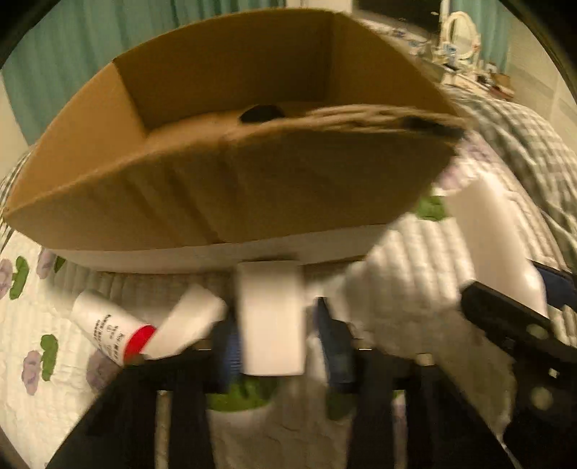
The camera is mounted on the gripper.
Quick one: depth of point column 302, row 131? Roughly is fine. Answer in a sentence. It's 4 centimeters away.
how far away is point column 181, row 73 from point column 302, row 131
Roughly is fine. Tell me briefly. approx 21 centimeters
So how far away from us is point column 181, row 73 in this picture? Roughly is fine. Tell me briefly. 15 centimeters from the camera.
Tell me the distance from the viewpoint to point column 276, row 266. Roughly is fine. Answer in a sentence. That's 10 centimeters.
Is point column 178, row 326 or point column 197, row 354 the nearer one? Answer in a sentence. Point column 197, row 354 sits closer.
Is point column 426, row 115 more in the foreground than point column 262, row 393? Write 1 for yes and 0 for no. 1
Estimate the distance that separates point column 197, row 354 and point column 276, row 266. Roughly is fine. Tell me briefly. About 5 centimeters, straight-line.
Estimate the distance that separates point column 178, row 326 and point column 426, row 115. Roughly is fine. Tell me briefly. About 12 centimeters apart.
